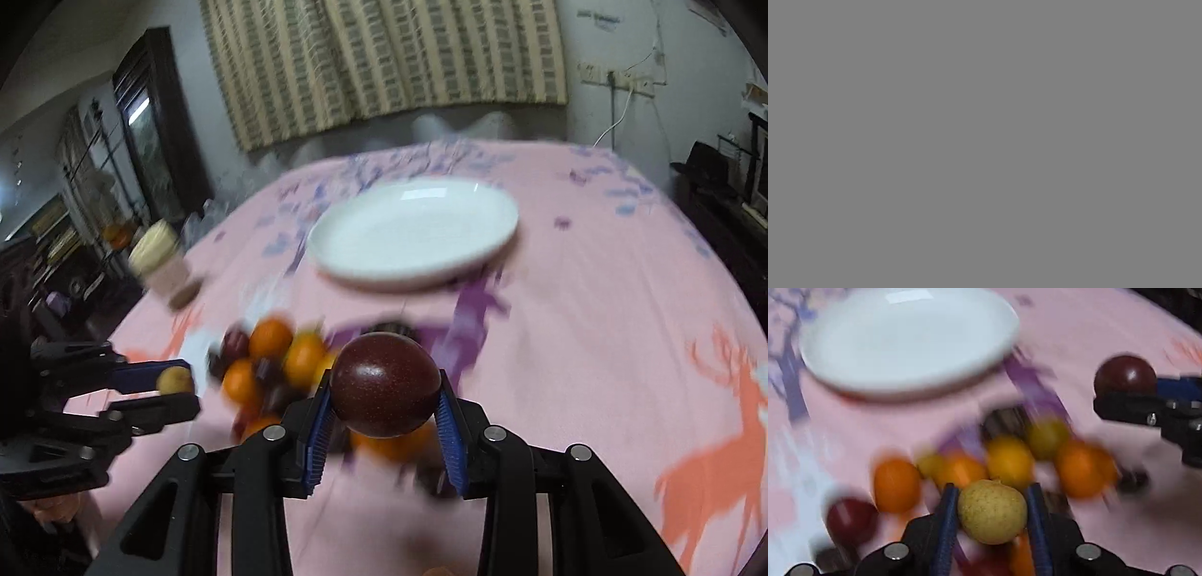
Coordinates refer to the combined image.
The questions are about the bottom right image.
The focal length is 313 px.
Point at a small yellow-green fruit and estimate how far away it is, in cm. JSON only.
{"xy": [991, 512], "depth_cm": 11.0}
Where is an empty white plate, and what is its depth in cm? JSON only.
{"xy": [909, 337], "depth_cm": 36.2}
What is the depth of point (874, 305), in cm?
40.0
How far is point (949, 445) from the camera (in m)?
0.26
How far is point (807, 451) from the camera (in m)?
0.24
